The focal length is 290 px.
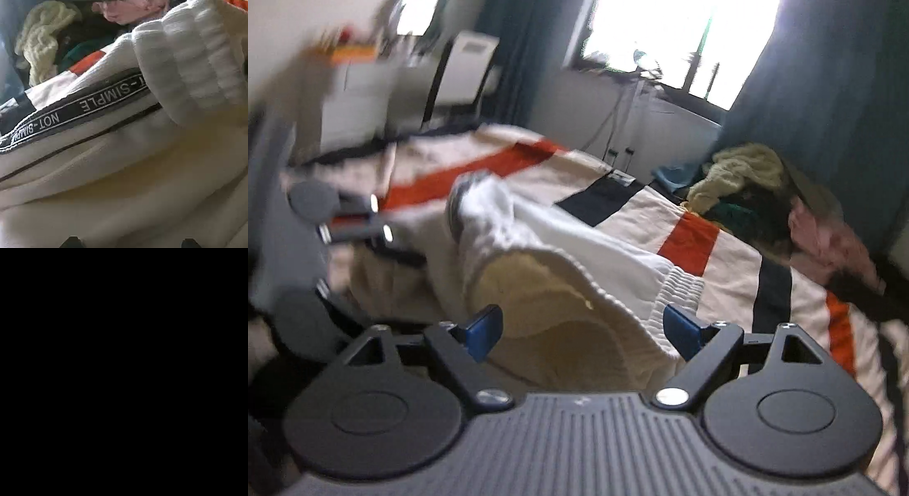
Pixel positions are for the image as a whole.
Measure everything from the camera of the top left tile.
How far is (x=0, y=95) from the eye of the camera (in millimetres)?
1602

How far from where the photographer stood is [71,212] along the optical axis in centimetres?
14.2

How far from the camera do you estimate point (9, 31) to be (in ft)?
4.936

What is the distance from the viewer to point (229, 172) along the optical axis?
147 mm

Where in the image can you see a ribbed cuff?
(192, 57)

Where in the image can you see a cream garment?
[130,178]

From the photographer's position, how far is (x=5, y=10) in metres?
1.478
